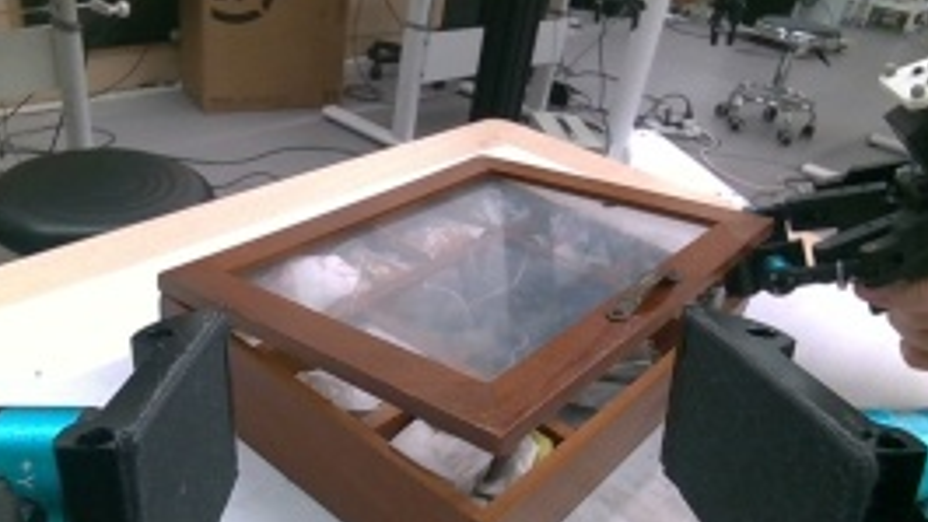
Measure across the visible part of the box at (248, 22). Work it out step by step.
Real size ≈ 55.4 cm
Edges: (180, 22), (344, 22)
Size in pixels = 344 - 180 = 164 px
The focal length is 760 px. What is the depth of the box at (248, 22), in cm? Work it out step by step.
Depth = focal length · real size / size in pixels = 760 · 55.4 / 164 = 256.7 cm
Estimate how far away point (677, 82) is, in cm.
344.2
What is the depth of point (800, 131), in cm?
315.2
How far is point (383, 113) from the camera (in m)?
2.764
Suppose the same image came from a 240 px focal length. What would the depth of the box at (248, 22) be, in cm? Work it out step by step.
Depth = focal length · real size / size in pixels = 240 · 55.4 / 164 = 81.1 cm
